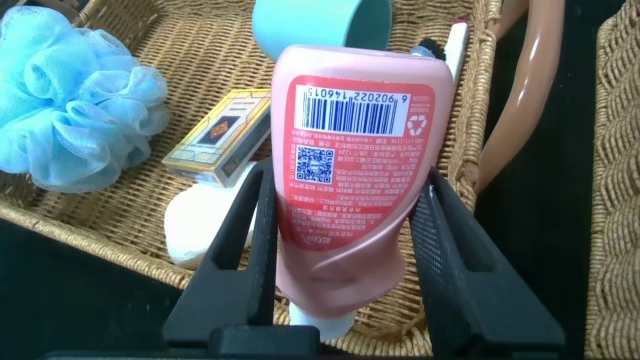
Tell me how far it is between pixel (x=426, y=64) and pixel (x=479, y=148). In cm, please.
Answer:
10.0 centimeters.
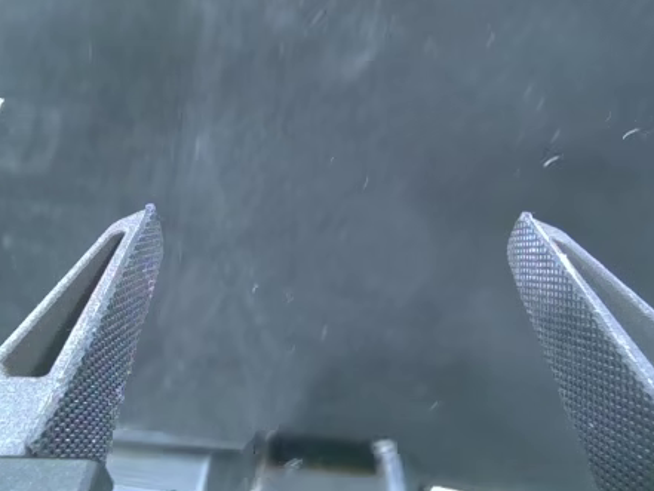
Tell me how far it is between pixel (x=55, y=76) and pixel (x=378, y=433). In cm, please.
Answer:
29.9 centimeters.
